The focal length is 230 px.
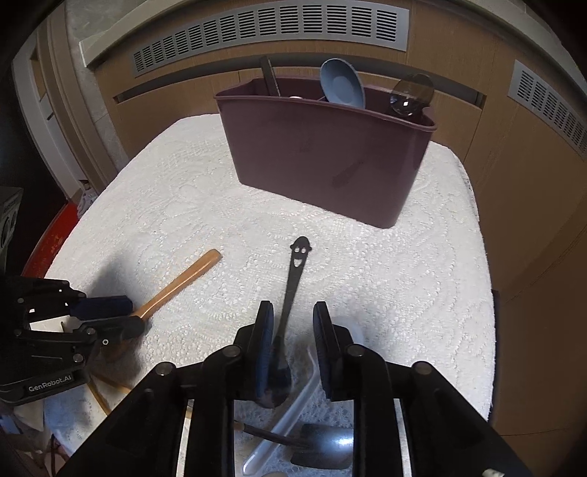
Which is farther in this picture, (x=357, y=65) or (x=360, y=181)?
(x=357, y=65)

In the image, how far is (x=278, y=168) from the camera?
7.86 inches

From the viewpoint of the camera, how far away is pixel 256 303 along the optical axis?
16.3cm

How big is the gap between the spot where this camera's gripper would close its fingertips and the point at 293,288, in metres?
0.040

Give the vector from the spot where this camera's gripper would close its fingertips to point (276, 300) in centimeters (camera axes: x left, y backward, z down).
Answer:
(1.3, -3.4, 0.1)

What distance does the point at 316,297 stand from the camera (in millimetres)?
164

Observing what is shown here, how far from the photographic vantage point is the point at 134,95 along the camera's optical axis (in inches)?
15.38

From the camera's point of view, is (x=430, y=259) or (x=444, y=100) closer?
(x=430, y=259)

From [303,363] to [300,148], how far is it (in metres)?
0.160

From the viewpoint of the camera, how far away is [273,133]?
0.169 meters

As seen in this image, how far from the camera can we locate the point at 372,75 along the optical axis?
10.47 inches

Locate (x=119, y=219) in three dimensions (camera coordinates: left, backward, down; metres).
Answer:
(0.225, -0.229, -0.039)

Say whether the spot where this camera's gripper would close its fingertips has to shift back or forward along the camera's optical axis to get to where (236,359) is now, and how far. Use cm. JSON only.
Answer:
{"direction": "back", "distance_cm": 5.6}

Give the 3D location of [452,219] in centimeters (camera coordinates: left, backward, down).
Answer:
(-17.5, -20.1, -3.2)

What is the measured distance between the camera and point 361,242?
0.190m

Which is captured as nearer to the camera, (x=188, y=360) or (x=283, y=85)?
(x=188, y=360)

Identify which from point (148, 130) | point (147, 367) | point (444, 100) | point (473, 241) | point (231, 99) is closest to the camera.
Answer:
point (147, 367)

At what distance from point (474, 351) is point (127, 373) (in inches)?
11.05

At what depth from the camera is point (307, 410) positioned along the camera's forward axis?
0.117 meters

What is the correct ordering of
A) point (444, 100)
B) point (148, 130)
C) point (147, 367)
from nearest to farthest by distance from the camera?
point (147, 367) < point (444, 100) < point (148, 130)

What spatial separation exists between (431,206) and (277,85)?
0.214 m

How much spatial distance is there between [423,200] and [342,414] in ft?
0.729

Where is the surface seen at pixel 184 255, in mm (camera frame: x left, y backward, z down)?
(98, -191, 6)

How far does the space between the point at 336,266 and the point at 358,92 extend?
15.5 centimetres

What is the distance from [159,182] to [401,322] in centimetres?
32.3

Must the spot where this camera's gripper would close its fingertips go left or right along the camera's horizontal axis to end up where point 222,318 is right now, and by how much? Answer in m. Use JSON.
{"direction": "left", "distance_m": 0.053}

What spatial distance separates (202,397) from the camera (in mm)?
53
